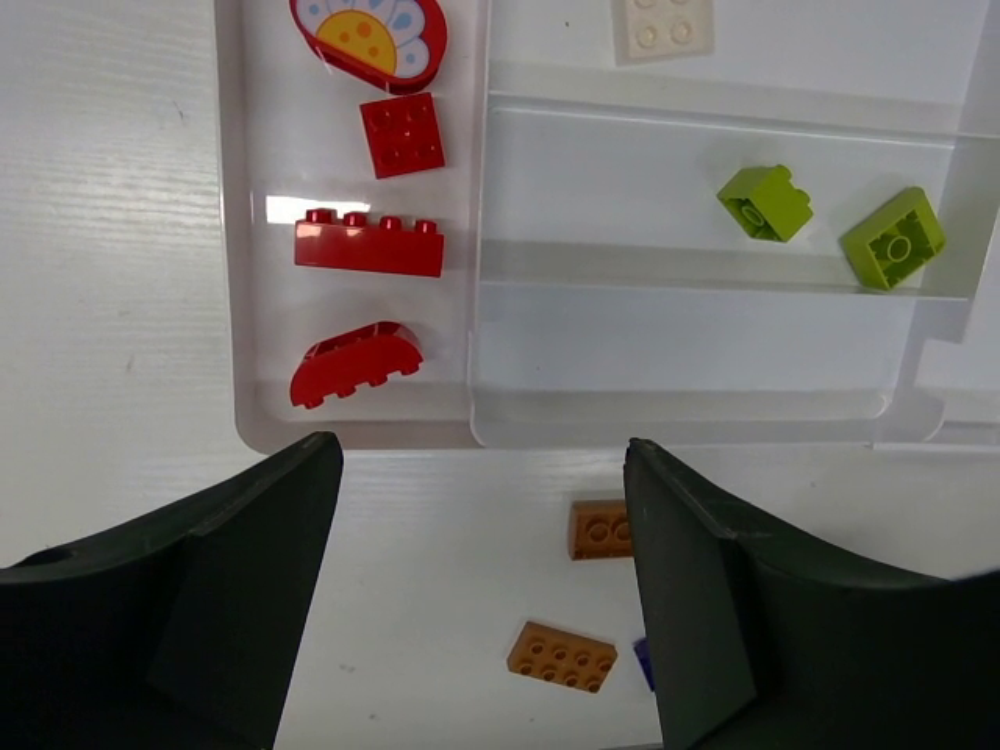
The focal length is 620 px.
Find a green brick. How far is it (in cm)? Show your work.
Position in the image: (900, 238)
Edge pixels: (875, 213), (916, 270)
Size in pixels = √((916 − 875)² + (270 − 213)²) = 70 px
Actual size ≈ 3.7 cm
Depth = focal length × actual size / size in pixels = 620 × 3.7 / 70 = 32.8 cm
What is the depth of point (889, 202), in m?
0.328
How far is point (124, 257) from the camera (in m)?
0.280
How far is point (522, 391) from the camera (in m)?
0.328
